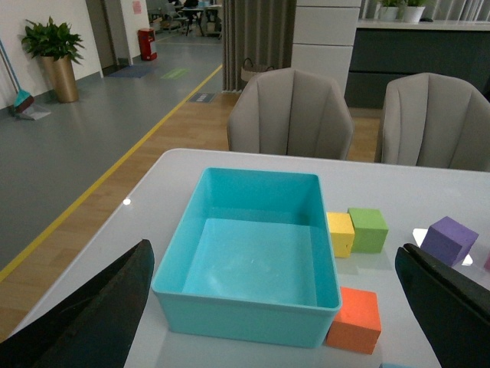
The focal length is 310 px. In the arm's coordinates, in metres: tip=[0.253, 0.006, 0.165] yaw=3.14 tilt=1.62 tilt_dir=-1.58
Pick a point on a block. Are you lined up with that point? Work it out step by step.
Block: at (354, 331)
Going straight down, the gripper lands: below the image
Offset right in the image ≈ 0.145 m
Offset up in the image ≈ 0.188 m
Image right, in the arm's axes = (cos(yaw), sin(yaw)) = (cos(3.14), sin(3.14)) = (-1.000, 0.002)
Image up, in the arm's axes = (-sin(yaw), cos(yaw)) = (-0.002, -1.000)
Move = offset right · image right + offset up · image up = 0.145 · (-1.000, 0.002) + 0.188 · (-0.002, -1.000) = (-0.145, -0.188) m
New position = tip + move = (0.253, 0.006) + (-0.145, -0.188) = (0.108, -0.182) m
Distance to move = √((-0.145)² + (-0.188)²) = 0.237 m
Lined up (within 0.02 m)? 0.237 ≥ 0.02, so no
